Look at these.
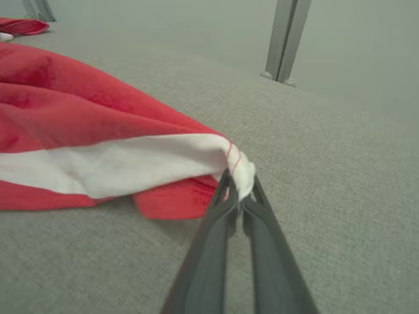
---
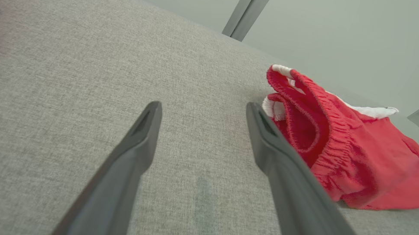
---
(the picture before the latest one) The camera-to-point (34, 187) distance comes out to 7 inches.
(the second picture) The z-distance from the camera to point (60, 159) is 5 inches.
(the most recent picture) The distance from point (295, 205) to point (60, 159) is 5 inches.
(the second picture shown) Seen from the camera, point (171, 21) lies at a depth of 11 inches.
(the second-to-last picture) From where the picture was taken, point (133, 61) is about 13 inches away.
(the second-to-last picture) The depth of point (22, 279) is 6 inches.
